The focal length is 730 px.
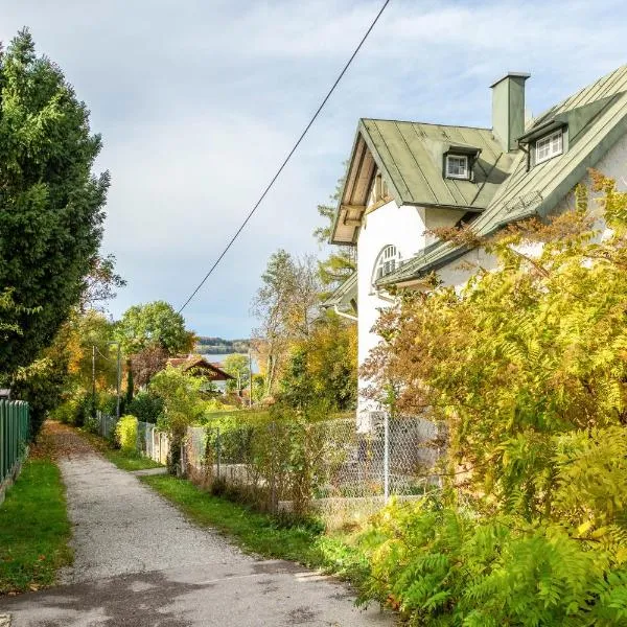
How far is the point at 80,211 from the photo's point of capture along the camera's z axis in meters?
14.6

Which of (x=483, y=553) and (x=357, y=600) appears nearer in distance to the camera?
(x=483, y=553)

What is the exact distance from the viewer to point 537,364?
4.44m

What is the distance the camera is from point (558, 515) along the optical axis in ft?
14.0

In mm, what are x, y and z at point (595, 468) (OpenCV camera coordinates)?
(1377, 759, 3545)

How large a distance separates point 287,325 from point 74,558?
132 feet

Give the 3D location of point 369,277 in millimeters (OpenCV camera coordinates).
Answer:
(1678, -1082, 21766)

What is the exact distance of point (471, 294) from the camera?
17.5 ft

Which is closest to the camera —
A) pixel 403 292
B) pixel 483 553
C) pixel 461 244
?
pixel 483 553

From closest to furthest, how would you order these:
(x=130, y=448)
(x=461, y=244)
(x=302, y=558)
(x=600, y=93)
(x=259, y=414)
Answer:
(x=461, y=244) → (x=302, y=558) → (x=259, y=414) → (x=600, y=93) → (x=130, y=448)

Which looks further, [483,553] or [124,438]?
[124,438]

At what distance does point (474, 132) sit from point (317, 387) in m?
15.2

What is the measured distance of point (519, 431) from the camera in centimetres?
456

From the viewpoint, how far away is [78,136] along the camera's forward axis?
51.0ft

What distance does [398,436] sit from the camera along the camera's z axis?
48.0 ft

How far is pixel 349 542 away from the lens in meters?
9.40

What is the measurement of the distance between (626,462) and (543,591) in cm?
75

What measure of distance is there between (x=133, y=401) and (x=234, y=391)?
1440 inches

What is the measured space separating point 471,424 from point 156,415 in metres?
29.7

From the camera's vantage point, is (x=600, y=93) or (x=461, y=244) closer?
(x=461, y=244)

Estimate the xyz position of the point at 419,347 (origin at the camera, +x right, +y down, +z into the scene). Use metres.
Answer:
(0.85, 0.27, 5.79)

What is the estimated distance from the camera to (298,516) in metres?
11.2

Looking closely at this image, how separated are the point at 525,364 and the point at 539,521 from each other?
3.09 feet
